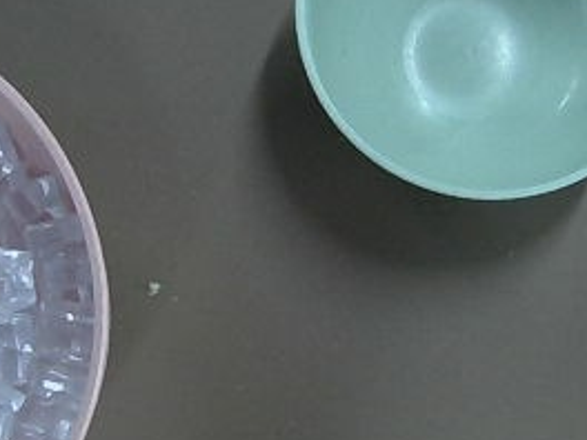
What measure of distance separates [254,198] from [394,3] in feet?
0.304

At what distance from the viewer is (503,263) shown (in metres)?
0.397

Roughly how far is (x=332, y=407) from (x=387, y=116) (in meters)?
0.113

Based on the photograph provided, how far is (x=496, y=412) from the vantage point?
389 millimetres

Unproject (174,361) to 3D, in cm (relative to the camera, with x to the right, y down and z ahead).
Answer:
(-4.6, 5.5, 40.0)

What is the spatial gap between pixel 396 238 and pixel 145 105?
113 millimetres

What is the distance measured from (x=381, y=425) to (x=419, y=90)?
0.427 feet

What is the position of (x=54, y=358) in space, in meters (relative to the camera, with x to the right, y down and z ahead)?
(-0.076, 0.045, 0.330)

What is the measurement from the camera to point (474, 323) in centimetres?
39.5

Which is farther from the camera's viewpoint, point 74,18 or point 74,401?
point 74,18

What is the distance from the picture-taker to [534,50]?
39.6 centimetres

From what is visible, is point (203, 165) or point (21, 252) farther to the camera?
point (203, 165)

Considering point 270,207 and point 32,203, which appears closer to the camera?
point 32,203

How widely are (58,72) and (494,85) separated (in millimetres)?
173

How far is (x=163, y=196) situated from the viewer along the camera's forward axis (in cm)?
40.9

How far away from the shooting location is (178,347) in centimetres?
40.0

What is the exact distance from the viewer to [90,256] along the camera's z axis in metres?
0.312

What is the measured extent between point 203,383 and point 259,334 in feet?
0.094

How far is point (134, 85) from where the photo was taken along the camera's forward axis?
41.6cm

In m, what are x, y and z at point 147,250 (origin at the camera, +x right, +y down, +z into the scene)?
(-0.057, 0.012, 0.406)

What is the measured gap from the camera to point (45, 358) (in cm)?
33.1
